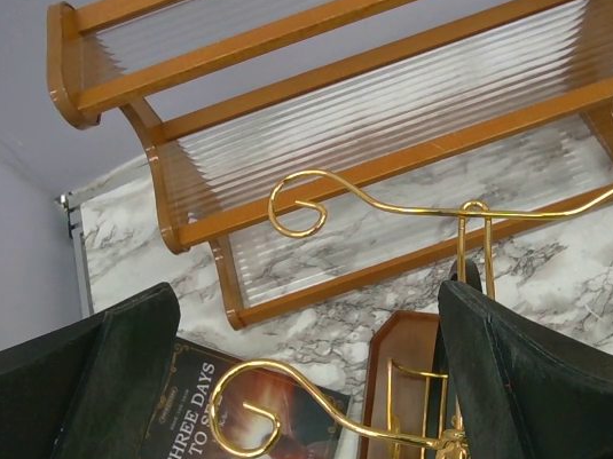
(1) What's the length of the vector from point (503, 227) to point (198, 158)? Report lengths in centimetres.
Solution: I'd say 33.0cm.
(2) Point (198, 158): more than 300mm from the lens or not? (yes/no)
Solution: Yes.
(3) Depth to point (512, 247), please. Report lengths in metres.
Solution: 0.493m or so.
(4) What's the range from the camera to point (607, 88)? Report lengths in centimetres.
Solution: 37.5cm from the camera.
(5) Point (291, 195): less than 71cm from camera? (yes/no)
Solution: Yes.
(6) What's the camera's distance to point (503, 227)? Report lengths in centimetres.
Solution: It's roughly 47.6cm from the lens.
